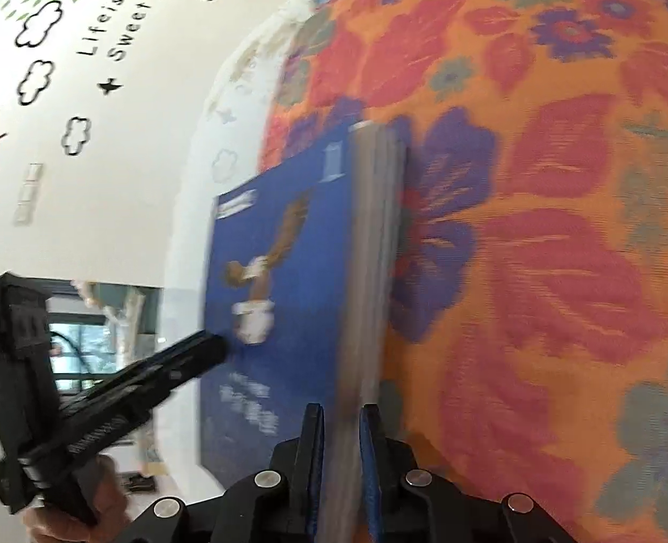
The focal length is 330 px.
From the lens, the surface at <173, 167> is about 1.245 m away.
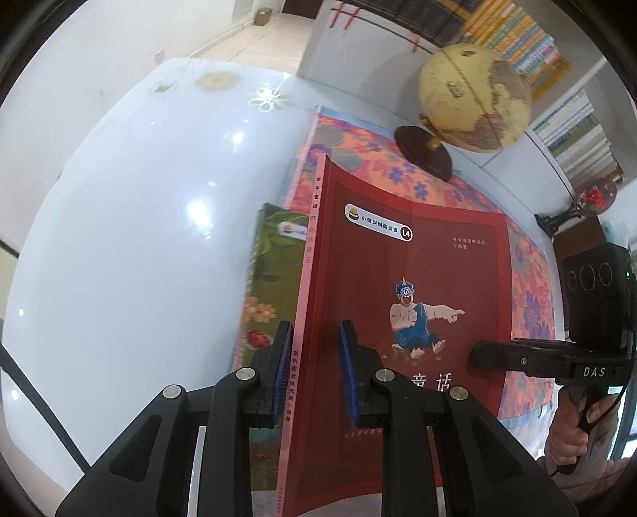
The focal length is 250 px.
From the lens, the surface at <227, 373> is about 0.195 m away.
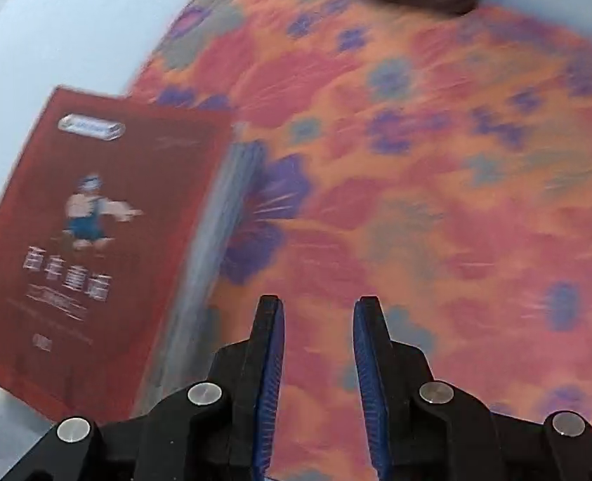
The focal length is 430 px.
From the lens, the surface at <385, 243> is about 0.291 m away.
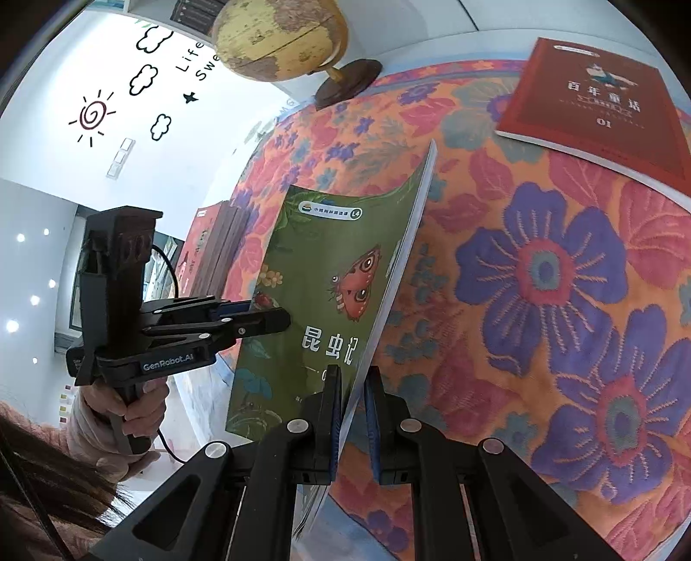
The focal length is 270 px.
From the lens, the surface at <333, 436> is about 0.075 m away.
